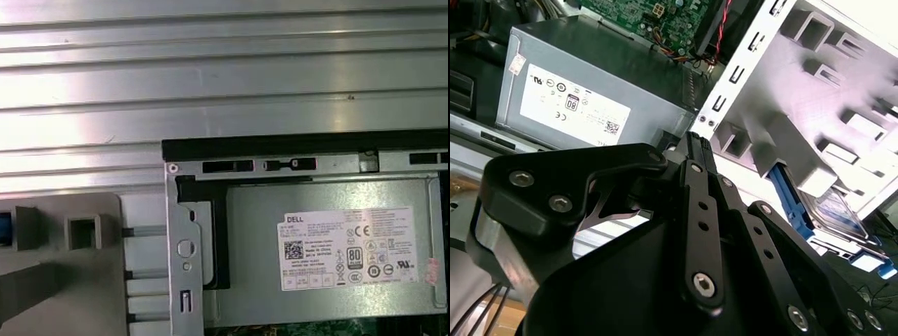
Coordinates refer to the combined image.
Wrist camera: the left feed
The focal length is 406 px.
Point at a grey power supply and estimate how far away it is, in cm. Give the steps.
Pixel: (332, 252)
Endpoints: (317, 177), (326, 318)
Size in the image = sqrt((326 - 317)^2 + (318 - 177)^2) = 141 px
True size ≈ 7.8 cm
Distance from the camera = focal length * true size / size in the image = 406 * 7.8 / 141 = 22.5 cm
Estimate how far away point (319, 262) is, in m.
0.223
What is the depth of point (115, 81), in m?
0.384
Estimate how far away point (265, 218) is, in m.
0.223
